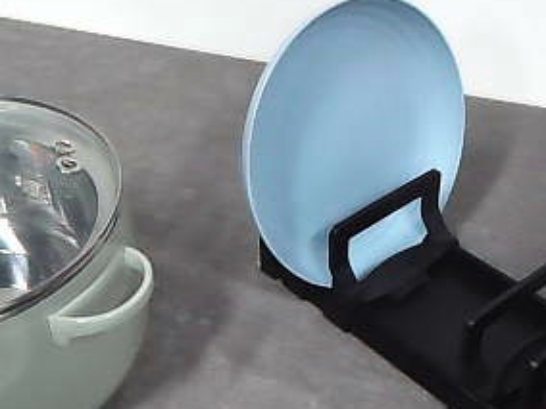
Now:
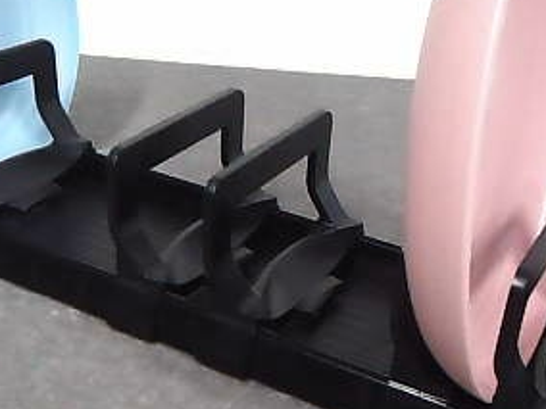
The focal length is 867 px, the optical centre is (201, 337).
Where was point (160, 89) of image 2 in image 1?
[524, 143]
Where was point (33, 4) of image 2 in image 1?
[430, 131]
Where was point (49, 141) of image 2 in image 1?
[424, 234]
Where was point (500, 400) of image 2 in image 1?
out of view
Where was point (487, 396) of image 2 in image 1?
out of view
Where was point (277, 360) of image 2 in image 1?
out of view
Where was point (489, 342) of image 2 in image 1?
out of view
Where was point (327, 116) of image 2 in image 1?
out of view
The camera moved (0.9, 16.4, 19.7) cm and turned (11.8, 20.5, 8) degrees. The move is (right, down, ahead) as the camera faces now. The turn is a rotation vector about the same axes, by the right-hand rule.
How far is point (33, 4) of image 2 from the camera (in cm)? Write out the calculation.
Match in image 1: (430, 131)
Lens distortion: small
Without the rotation = (430, 131) rotated by (-11.8, -20.5, -8) degrees = (95, 310)
Disparity in y = 310 - 4 = 306 px
Pixels from centre = 310 - 337 = -27 px
Depth = (focal length * move down - pixels from centre * move ahead) / disparity = (867 * 16.4 - (-27) * 19.7) / 306 = (14218.8 - (-531.9)) / 306 = 14750.7 / 306 = 48.2 cm
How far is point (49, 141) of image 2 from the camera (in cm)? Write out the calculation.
Match in image 1: (424, 234)
Lens distortion: small
Without the rotation = (424, 234) rotated by (-11.8, -20.5, -8) degrees = (105, 407)
Disparity in y = 407 - 141 = 266 px
Pixels from centre = 407 - 337 = 70 px
Depth = (focal length * move down - pixels from centre * move ahead) / disparity = (867 * 16.4 - 70 * 19.7) / 266 = (14218.8 - 1379) / 266 = 12839.8 / 266 = 48.3 cm
